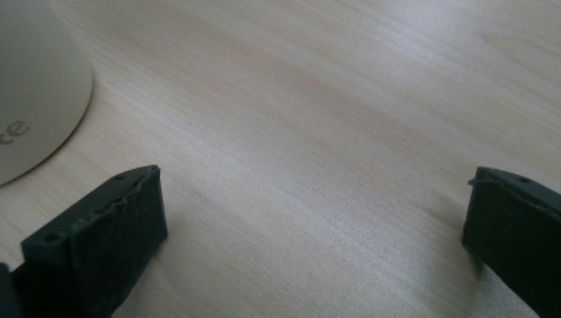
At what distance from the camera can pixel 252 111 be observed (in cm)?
11.9

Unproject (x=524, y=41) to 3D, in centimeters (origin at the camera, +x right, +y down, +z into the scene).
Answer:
(10.9, -5.2, 13.4)

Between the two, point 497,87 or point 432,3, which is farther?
point 432,3

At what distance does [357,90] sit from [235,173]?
0.193 feet

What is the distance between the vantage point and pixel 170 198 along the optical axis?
0.104 m

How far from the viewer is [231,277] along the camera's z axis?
0.093 metres

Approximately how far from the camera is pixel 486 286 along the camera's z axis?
9.2 centimetres

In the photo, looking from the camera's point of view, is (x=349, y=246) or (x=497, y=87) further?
(x=497, y=87)

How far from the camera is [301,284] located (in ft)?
0.302

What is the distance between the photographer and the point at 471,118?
4.59 inches

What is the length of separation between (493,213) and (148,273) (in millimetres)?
96

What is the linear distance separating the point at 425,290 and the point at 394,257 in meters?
0.012

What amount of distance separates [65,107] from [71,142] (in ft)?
0.045

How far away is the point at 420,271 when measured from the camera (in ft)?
0.306

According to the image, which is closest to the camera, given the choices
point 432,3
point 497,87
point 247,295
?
point 247,295

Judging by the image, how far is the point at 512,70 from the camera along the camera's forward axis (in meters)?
0.127

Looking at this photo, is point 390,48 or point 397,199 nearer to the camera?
point 397,199

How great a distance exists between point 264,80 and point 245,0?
0.050m

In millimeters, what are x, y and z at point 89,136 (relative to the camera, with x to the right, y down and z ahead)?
(-71, -8, 114)

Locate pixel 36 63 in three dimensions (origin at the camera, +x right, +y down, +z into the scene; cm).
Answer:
(-7.3, -2.9, 9.2)

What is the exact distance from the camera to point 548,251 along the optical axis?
0.061m

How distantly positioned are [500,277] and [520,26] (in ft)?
0.408

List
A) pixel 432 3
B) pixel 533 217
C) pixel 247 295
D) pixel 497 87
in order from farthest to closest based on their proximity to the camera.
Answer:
pixel 432 3 → pixel 497 87 → pixel 247 295 → pixel 533 217
